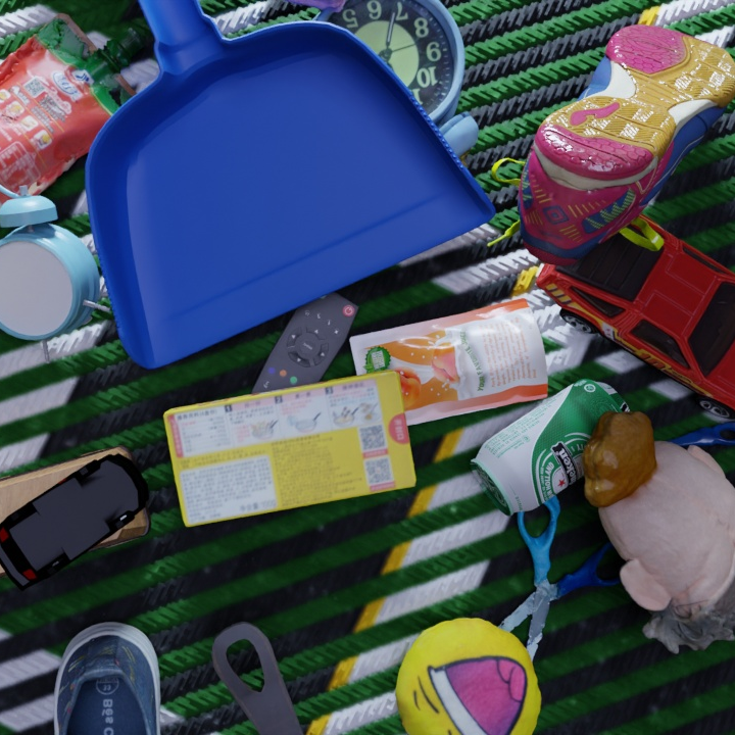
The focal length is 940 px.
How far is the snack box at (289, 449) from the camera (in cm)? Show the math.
Edges: (171, 468), (407, 425)
True size ≈ 15.3 cm
Apparent size = √((407 - 171)² + (468 - 425)²) = 240 px
Distance from the camera = focal length · true size / apparent size = 940 · 15.3 / 240 = 59.9 cm
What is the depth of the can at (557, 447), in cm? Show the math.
Edges: (487, 493), (622, 397)
True size ≈ 10.8 cm
Apparent size = √((622 - 487)² + (493 - 397)²) = 166 px
Distance from the camera = focal length · true size / apparent size = 940 · 10.8 / 166 = 61.2 cm
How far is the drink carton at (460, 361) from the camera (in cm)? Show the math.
Edges: (357, 374), (540, 331)
True size ≈ 12.5 cm
Apparent size = √((540 - 357)² + (374 - 331)²) = 188 px
Distance from the camera = focal length · true size / apparent size = 940 · 12.5 / 188 = 62.5 cm
